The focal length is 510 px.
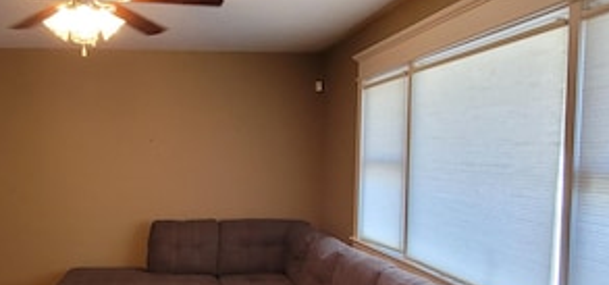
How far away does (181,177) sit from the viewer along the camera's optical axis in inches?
179

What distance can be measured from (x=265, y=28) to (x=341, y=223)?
5.64ft

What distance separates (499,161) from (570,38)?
64cm

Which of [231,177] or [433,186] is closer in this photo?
[433,186]

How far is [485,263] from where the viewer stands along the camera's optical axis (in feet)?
8.64

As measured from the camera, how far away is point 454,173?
2.96 m

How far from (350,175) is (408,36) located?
4.44 feet

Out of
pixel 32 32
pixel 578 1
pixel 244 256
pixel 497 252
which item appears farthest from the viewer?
pixel 244 256

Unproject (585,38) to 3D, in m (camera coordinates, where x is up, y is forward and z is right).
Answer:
(0.36, 2.11, 0.95)

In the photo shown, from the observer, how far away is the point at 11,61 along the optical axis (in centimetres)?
416

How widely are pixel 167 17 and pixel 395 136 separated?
172 cm

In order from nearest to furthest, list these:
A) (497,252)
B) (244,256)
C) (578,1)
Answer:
(578,1) → (497,252) → (244,256)

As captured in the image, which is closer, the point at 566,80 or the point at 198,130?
the point at 566,80

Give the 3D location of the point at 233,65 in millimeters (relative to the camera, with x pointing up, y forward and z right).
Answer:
(691, 4690, -676)

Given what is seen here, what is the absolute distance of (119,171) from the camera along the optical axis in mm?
4400

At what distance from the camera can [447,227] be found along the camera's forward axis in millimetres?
2985

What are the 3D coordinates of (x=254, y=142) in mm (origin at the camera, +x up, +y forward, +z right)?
(-6, 4732, -492)

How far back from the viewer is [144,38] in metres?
4.03

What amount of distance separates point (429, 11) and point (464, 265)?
1.38m

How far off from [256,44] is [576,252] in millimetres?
2990

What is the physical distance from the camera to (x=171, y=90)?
14.9 feet

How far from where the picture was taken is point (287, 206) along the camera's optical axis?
15.8 ft
